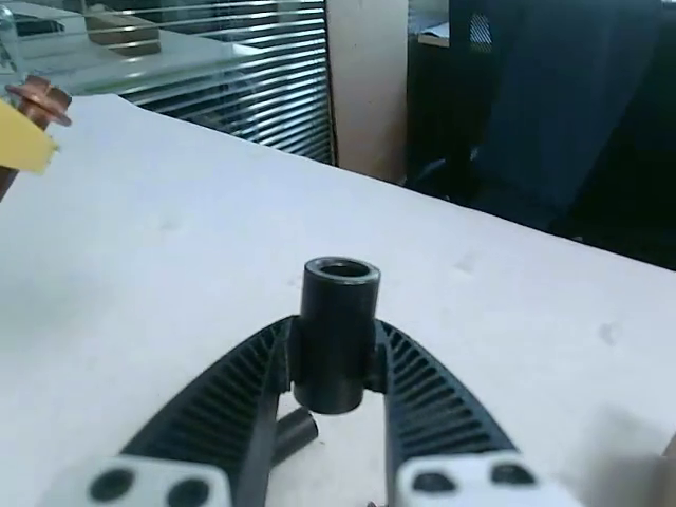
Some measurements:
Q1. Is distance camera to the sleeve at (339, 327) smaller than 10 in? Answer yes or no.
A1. Yes.

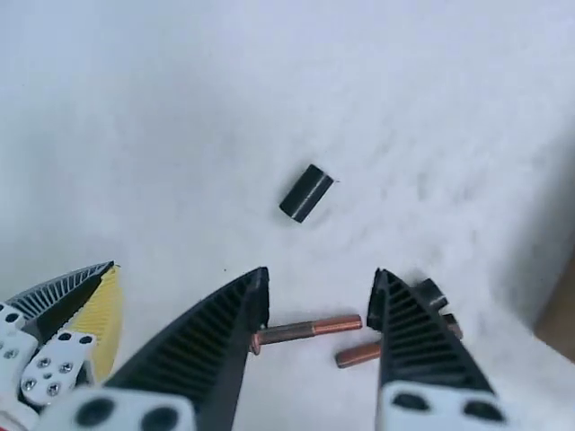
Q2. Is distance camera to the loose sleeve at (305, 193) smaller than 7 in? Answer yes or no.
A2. No.

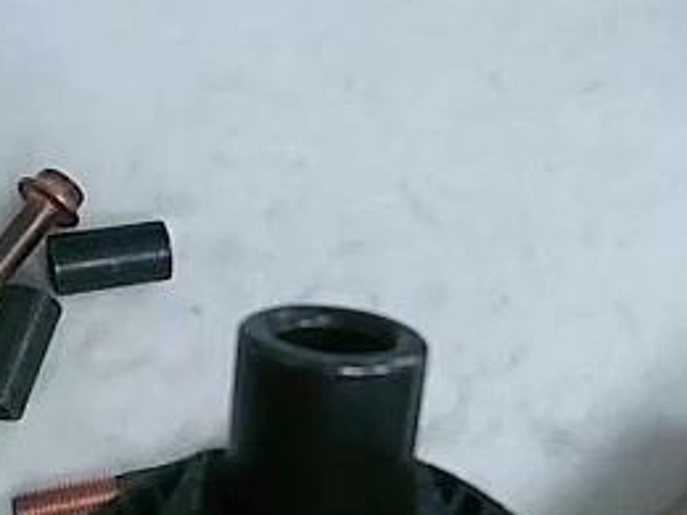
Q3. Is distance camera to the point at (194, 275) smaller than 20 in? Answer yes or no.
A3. Yes.

